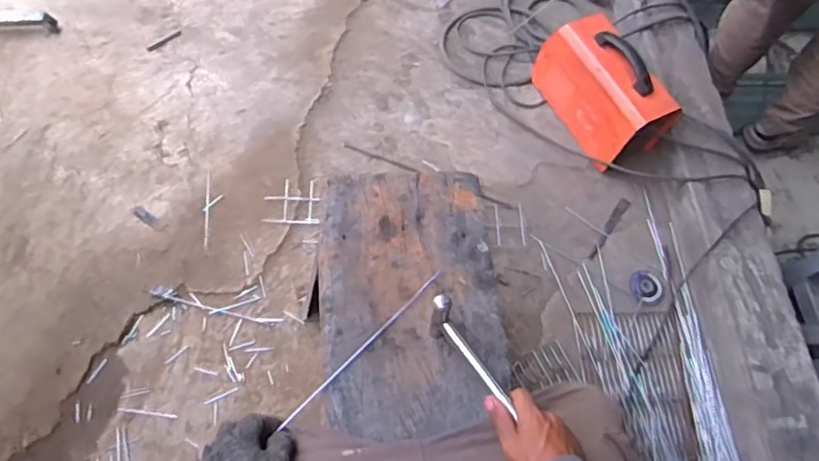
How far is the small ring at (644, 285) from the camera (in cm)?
130.2
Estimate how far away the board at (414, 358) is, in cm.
82.3
